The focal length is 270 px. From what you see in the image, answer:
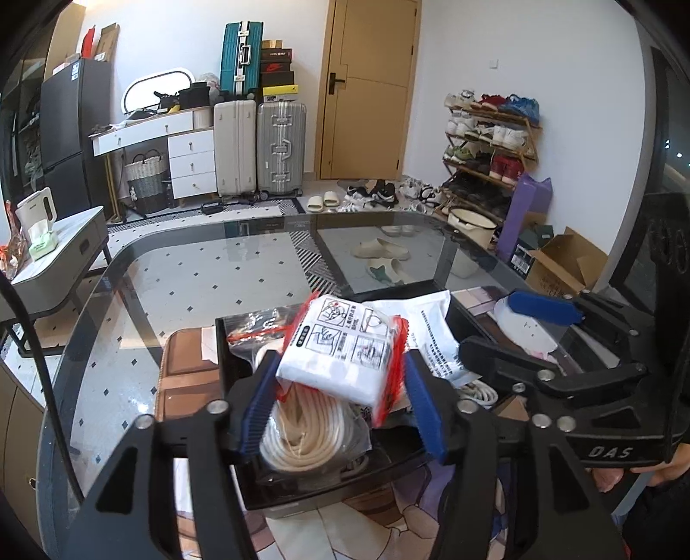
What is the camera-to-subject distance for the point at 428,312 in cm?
17.5

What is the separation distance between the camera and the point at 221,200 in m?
1.725

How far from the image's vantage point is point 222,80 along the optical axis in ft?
4.043

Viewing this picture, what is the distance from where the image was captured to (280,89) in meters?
1.457

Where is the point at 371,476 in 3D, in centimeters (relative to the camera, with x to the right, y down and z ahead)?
(1.2, 8.2, 9.3)

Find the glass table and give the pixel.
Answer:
(130,310)

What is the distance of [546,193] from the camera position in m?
1.112

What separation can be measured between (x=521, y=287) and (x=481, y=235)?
2.442 feet

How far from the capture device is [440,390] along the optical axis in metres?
0.084

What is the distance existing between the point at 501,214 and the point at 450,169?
702mm

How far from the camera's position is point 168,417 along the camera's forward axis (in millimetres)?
157

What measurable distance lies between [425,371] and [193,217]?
1841mm

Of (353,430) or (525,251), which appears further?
(525,251)

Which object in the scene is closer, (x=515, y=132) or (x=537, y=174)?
(x=515, y=132)

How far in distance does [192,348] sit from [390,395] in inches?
7.83

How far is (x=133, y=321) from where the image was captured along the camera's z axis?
236 mm

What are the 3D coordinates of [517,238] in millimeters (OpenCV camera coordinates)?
(958, -269, 1224)

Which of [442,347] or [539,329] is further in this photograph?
[539,329]
